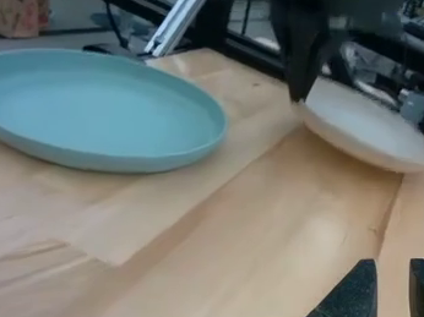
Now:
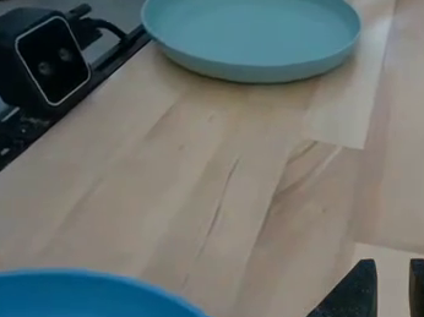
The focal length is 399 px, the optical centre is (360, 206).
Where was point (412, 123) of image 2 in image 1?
[208, 250]
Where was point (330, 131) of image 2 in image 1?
[95, 236]
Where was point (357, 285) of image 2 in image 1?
on the gripper
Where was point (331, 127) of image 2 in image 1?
[101, 232]
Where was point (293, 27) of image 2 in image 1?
[159, 123]
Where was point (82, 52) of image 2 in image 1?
out of view
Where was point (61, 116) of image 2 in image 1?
out of view
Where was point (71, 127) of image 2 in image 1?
out of view
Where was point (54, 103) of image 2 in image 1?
out of view
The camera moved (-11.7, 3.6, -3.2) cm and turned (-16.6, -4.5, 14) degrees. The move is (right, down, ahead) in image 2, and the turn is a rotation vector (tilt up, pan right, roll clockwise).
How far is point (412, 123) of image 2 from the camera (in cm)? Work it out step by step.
Match in image 1: (208, 250)
Lens distortion: small
Without the rotation = (208, 250) rotated by (16.6, 4.5, -14) degrees = (244, 166)
Shift in x = 244 − 412 = -168 px
Pixels from centre = 244 − 360 = -116 px
Depth = (focal length × move right − pixels from centre × move ahead) ÷ shift = (399 × (-11.7) − (-116) × (-3.2)) ÷ (-168) = (-4668.3 − 371.2) ÷ (-168) = -5039.5 ÷ (-168) = 30.0 cm
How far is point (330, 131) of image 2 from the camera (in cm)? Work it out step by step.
Match in image 1: (95, 236)
Lens distortion: small
Without the rotation = (95, 236) rotated by (16.6, 4.5, -14) degrees = (139, 179)
Shift in x = 139 − 330 = -191 px
Pixels from centre = 139 − 360 = -221 px
Depth = (focal length × move right − pixels from centre × move ahead) ÷ shift = (399 × (-11.7) − (-221) × (-3.2)) ÷ (-191) = (-4668.3 − 707.2) ÷ (-191) = -5375.5 ÷ (-191) = 28.1 cm
